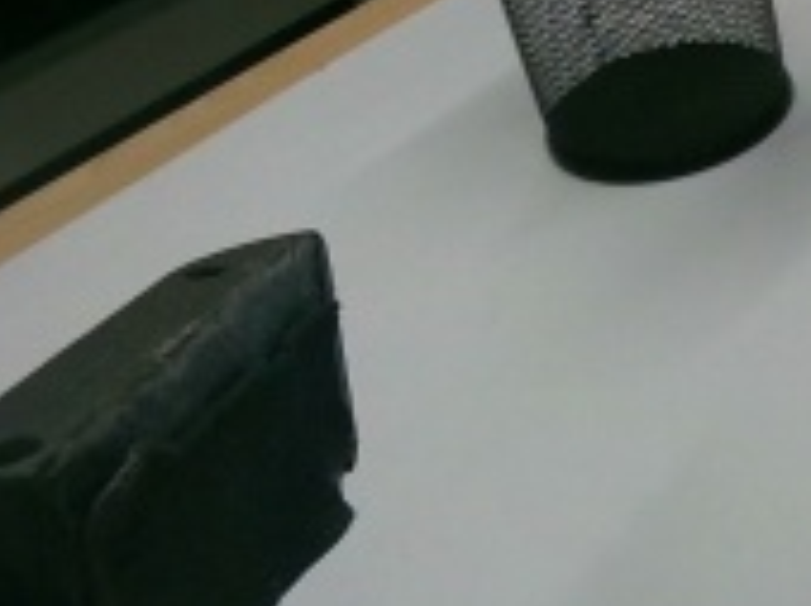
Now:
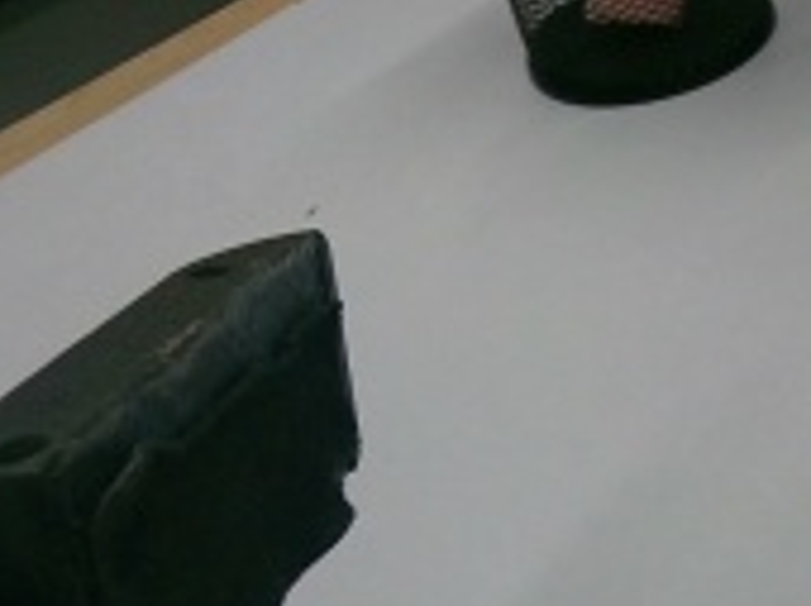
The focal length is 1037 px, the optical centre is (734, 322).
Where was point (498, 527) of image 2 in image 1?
out of view
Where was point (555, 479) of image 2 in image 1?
[576, 579]
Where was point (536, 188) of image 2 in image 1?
[556, 266]
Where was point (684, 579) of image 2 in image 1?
out of view
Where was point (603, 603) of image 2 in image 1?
out of view
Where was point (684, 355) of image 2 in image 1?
[705, 447]
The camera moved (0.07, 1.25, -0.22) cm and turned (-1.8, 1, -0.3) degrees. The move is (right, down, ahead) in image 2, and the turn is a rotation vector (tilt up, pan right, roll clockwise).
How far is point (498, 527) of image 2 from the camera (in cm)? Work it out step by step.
Same point in image 1: out of view, so can't triangulate
Depth ≈ 19.7 cm
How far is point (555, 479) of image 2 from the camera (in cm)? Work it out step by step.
Same point in image 1: (576, 579)
Lens distortion: small
Corrected for the turn = (576, 579) rotated by (1.8, -1, 0.3) degrees = (557, 544)
Disparity in y = 544 − 479 = 65 px
Pixels from centre = 544 − 322 = 222 px
Depth = (focal length × move down − pixels from centre × move ahead) ÷ disparity = (1037 × 1.25 − 222 × (-0.22)) ÷ 65 = (1296.25 − (-48.84)) ÷ 65 = 1345.09 ÷ 65 = 20.7 cm
